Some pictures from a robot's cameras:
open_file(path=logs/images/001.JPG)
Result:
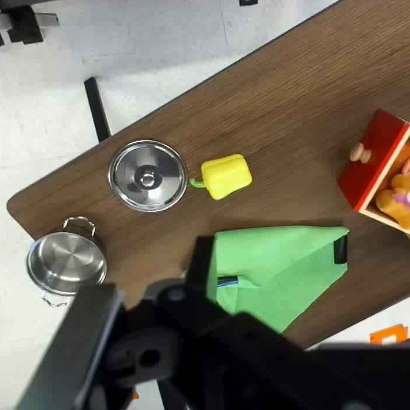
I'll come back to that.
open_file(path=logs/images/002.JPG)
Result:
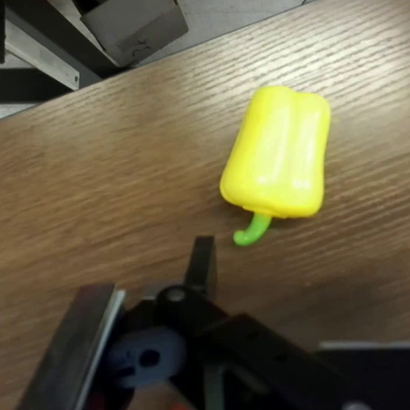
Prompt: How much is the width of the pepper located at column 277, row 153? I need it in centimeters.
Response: About 4.6cm, judging by the image.

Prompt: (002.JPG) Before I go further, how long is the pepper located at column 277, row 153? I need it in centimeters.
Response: around 6.9cm

